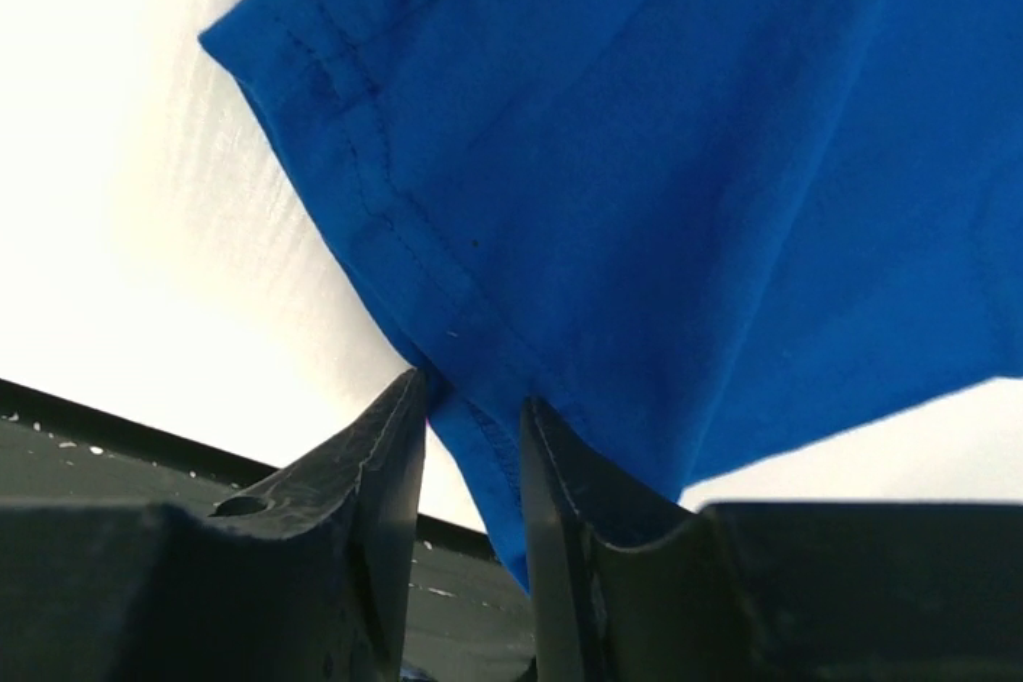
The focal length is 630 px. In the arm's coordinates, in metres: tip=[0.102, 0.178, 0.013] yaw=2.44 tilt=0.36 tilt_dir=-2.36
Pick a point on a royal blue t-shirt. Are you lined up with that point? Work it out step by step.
Royal blue t-shirt: at (702, 207)
Going straight down, the gripper lands at: (468, 405)
Gap right in the image ≈ 0.048 m
Gap up in the image ≈ 0.048 m
Image right, in the arm's axes = (cos(yaw), sin(yaw)) = (cos(2.44), sin(2.44)) = (-0.764, 0.645)
Image up, in the arm's axes = (-sin(yaw), cos(yaw)) = (-0.645, -0.764)
Move = gap right × image right + gap up × image up = 0.048 × (-0.764, 0.645) + 0.048 × (-0.645, -0.764) = (-0.068, -0.006) m
Goal = tip + move = (0.102, 0.178) + (-0.068, -0.006) = (0.034, 0.172) m
Distance to move = √((-0.068)² + (-0.006)²) = 0.068 m
Lined up (within 0.02 m)? 0.068 ≥ 0.02, so no
